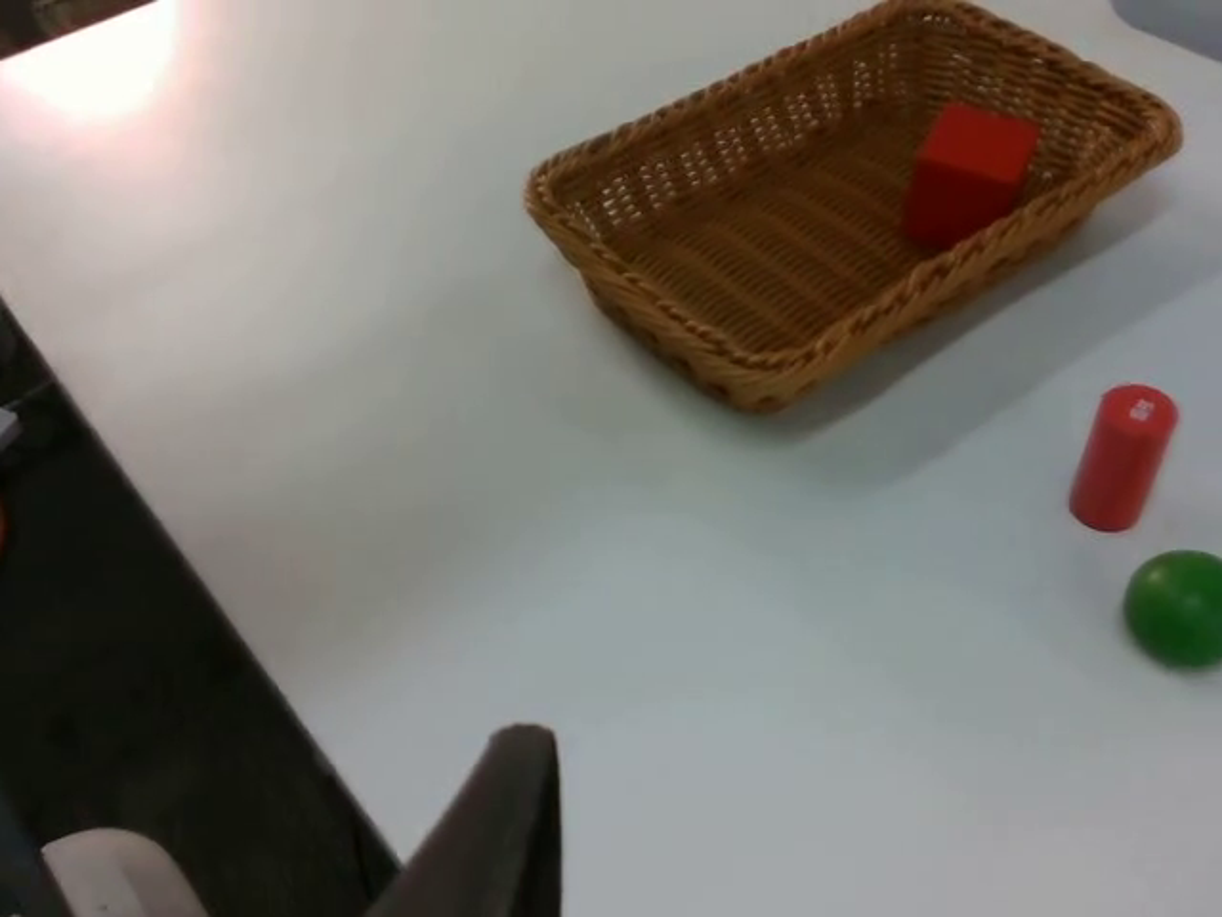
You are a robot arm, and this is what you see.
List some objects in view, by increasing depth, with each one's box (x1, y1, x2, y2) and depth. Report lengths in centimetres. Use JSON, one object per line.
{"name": "green ball", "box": [1125, 550, 1222, 669], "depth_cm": 42.6}
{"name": "red cylinder", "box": [1069, 384, 1178, 533], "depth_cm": 44.9}
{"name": "red cube", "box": [903, 103, 1041, 248], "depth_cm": 55.5}
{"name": "brown wicker basket", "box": [525, 0, 1182, 411], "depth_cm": 62.6}

